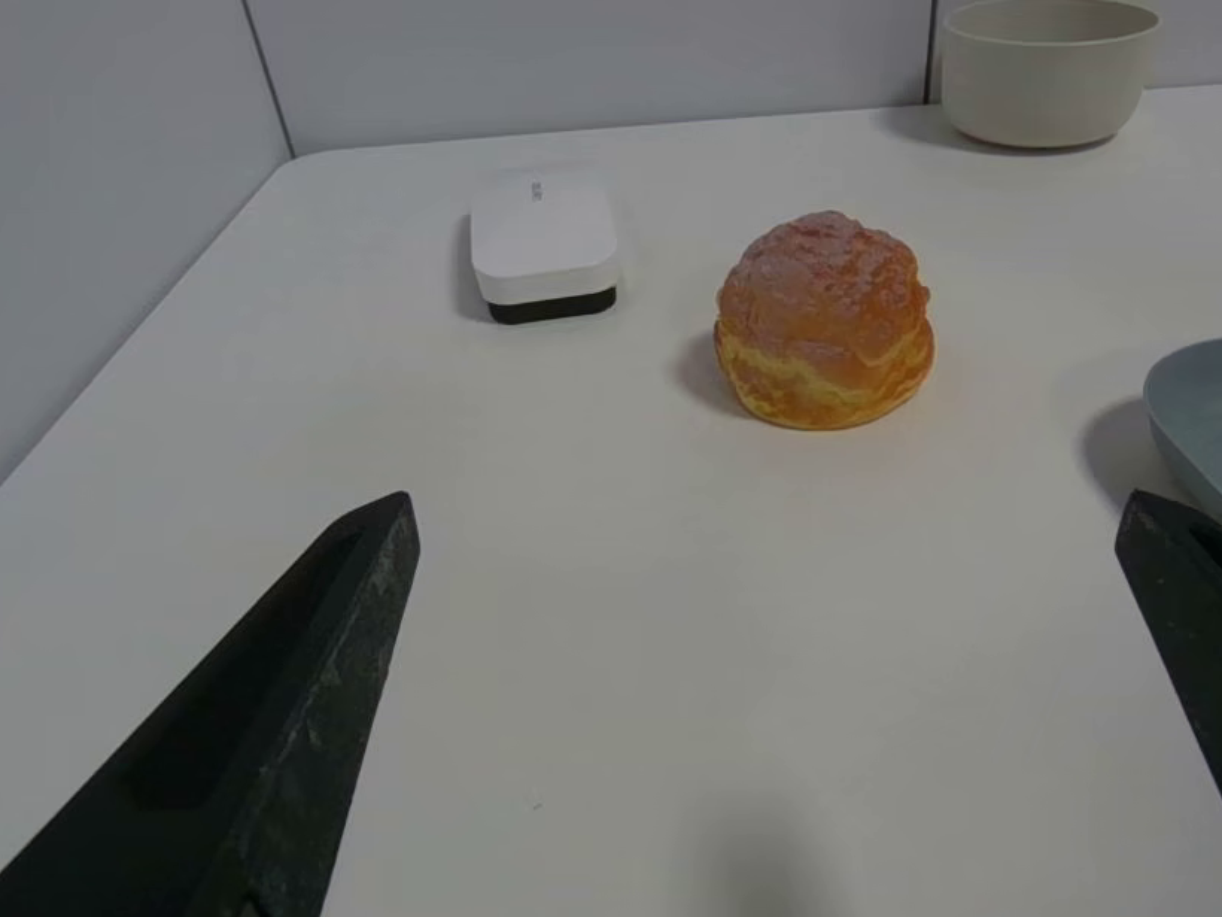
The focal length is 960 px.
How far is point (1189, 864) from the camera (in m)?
0.205
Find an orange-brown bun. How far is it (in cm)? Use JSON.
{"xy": [824, 333], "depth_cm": 30.6}
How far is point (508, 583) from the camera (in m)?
0.288
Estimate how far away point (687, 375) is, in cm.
36.5
